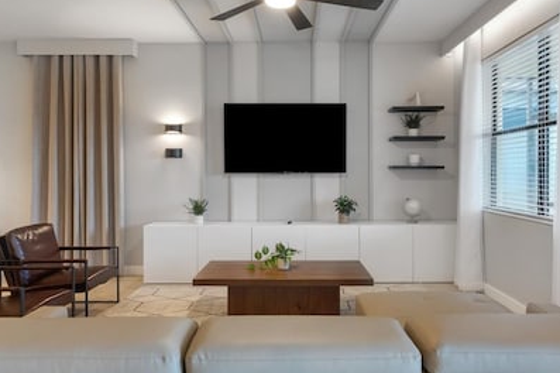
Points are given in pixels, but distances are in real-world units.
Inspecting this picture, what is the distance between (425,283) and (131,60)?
4.26 m

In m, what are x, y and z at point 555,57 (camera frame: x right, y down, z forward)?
(2.06, -0.96, 3.39)

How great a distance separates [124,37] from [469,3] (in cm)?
370

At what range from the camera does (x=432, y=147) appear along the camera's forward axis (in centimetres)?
541

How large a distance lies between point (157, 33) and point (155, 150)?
1.33m

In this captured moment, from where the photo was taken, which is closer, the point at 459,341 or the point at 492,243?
the point at 459,341

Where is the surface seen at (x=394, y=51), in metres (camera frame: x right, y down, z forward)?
(1.35, -1.58, 5.44)

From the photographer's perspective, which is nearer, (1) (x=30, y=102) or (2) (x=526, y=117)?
(2) (x=526, y=117)

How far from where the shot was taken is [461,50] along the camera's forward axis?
5104 millimetres

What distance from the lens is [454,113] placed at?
537 cm

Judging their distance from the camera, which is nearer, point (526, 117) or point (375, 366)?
point (375, 366)

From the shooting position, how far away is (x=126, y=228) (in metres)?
5.63

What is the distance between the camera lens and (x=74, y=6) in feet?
14.7

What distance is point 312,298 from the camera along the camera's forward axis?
362 centimetres

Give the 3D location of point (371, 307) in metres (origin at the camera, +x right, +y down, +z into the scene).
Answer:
(0.52, 0.68, 2.55)

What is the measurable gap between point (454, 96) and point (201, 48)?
10.0 ft

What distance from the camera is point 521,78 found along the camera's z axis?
153 inches

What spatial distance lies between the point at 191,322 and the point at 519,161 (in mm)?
3426

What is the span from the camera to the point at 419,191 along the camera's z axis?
5.44 meters

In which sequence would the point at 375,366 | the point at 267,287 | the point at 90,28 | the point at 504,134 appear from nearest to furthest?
the point at 375,366 → the point at 267,287 → the point at 504,134 → the point at 90,28

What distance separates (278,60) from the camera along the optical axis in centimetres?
551

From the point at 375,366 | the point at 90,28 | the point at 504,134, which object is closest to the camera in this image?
the point at 375,366

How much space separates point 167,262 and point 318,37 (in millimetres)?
3029
